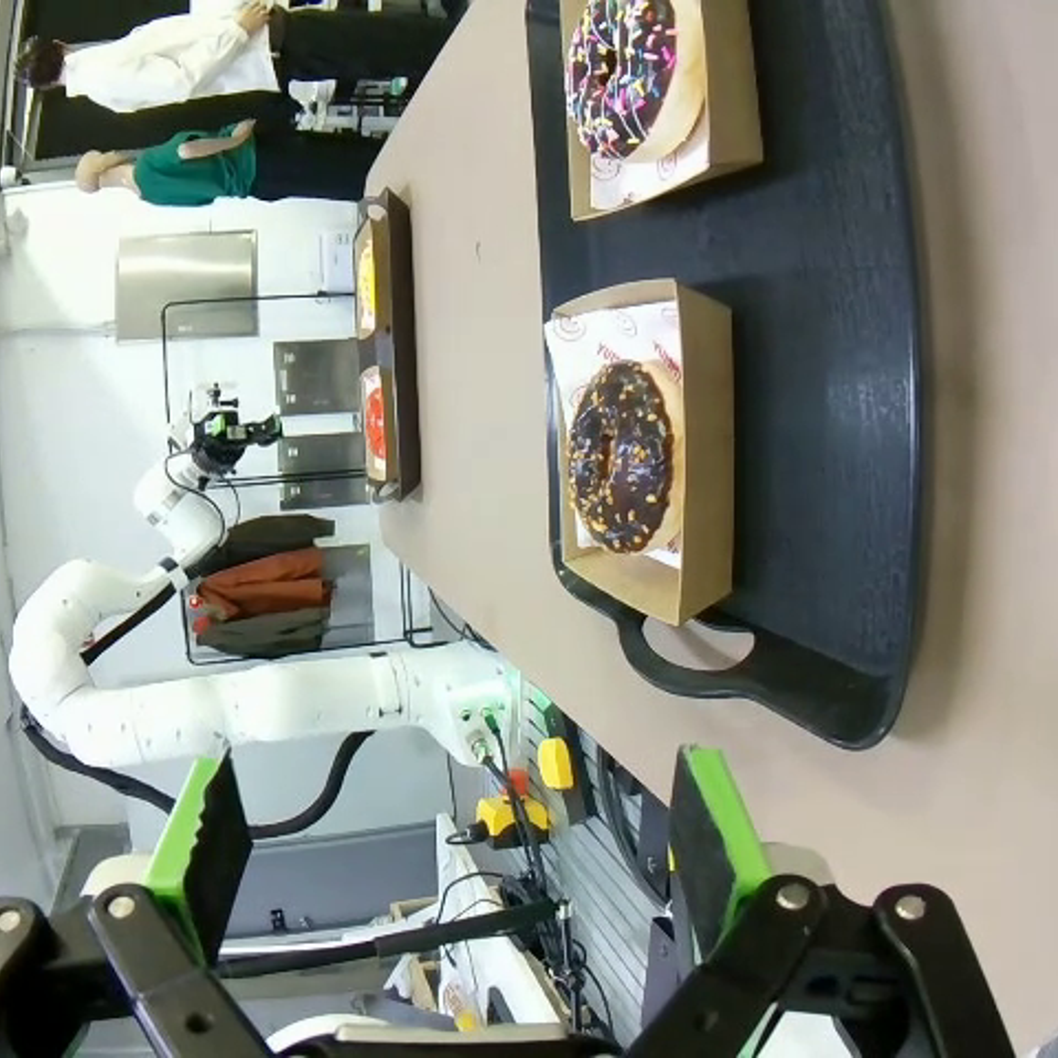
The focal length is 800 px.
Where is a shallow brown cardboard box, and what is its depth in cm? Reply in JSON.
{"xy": [668, 594], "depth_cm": 34.6}
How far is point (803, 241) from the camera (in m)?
0.266
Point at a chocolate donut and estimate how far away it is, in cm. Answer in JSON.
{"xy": [624, 428], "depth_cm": 36.6}
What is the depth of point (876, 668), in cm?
25.4
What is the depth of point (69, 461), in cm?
425.0
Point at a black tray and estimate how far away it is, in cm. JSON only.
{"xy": [801, 241], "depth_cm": 26.8}
